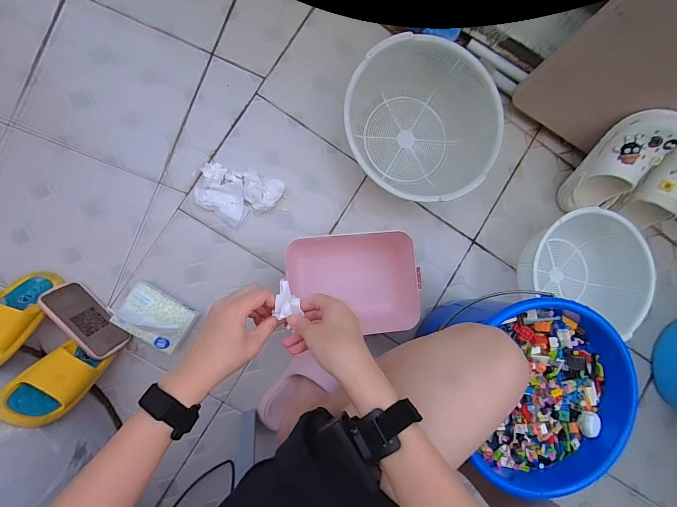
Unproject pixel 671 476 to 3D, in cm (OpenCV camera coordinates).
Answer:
(85.4, 57.2, 88.4)

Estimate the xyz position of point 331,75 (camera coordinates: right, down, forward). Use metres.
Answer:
(-0.016, -0.405, 0.784)

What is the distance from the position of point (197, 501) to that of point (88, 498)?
510 mm

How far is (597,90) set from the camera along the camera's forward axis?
2.396ft

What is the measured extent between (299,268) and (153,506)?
1.815 ft

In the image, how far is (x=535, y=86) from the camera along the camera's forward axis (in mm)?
781

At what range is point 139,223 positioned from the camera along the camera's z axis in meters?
0.719

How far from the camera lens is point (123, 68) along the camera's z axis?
726mm

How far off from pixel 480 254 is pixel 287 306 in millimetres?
579

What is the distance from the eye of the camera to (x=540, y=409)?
572 mm

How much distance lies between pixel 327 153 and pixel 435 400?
0.575m

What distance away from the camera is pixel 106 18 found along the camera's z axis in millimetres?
722

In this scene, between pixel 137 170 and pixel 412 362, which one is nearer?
pixel 412 362

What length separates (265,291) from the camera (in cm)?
40.8

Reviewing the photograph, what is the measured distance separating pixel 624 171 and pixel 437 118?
40.9 centimetres

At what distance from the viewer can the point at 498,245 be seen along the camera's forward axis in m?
0.855

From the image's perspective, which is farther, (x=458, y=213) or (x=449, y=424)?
(x=458, y=213)

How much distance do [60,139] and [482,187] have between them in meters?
0.931

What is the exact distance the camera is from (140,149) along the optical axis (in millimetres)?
730

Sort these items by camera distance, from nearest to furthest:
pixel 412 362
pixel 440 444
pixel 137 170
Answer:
pixel 440 444
pixel 412 362
pixel 137 170

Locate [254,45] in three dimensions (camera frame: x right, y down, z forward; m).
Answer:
(-0.187, -0.462, 0.766)

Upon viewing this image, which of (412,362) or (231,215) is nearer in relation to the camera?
(412,362)

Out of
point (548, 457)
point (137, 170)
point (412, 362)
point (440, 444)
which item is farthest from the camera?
point (137, 170)
